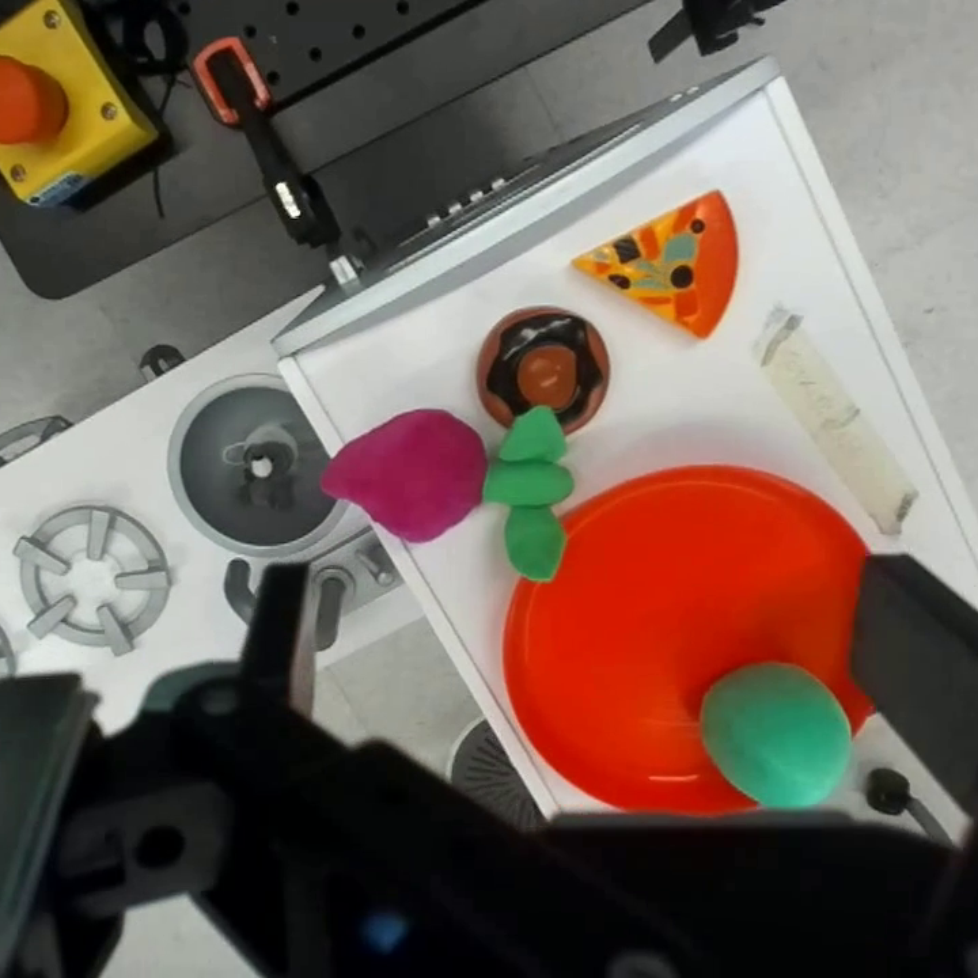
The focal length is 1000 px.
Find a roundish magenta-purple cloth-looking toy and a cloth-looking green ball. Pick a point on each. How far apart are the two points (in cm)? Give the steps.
Roundish magenta-purple cloth-looking toy: at (416, 474), depth ≈ 43.2 cm
Cloth-looking green ball: at (774, 734), depth ≈ 44.5 cm
Gap across the image ≈ 19.8 cm
Depth gap = 44.5 − 43.2 = 1.3 cm
Distance = √(gap across the image² + depth gap²) = √(19.8² + 1.3²) = 19.8 cm
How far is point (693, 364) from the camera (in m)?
0.460
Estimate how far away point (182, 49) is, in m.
0.522
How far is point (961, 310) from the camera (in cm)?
122.8
